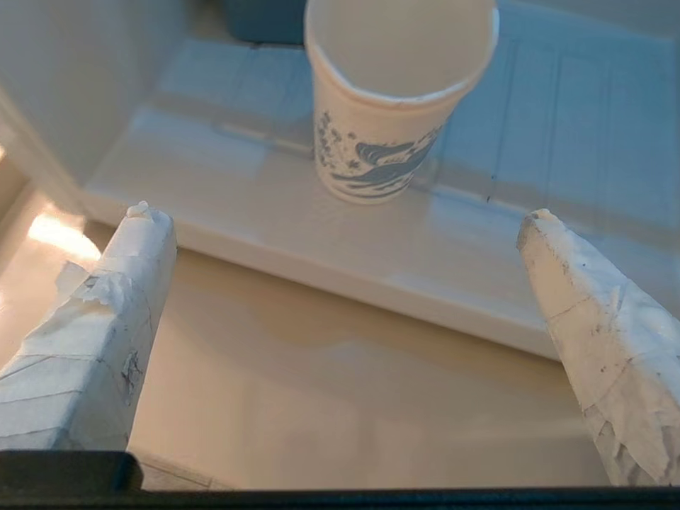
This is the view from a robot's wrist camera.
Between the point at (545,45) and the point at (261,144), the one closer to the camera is the point at (261,144).
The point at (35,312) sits 0.265 metres from the camera.
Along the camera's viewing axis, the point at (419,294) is 0.240 metres out.
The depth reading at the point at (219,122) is 0.264 metres.
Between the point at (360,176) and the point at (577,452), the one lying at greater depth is the point at (577,452).
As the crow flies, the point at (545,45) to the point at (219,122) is 0.215 metres.
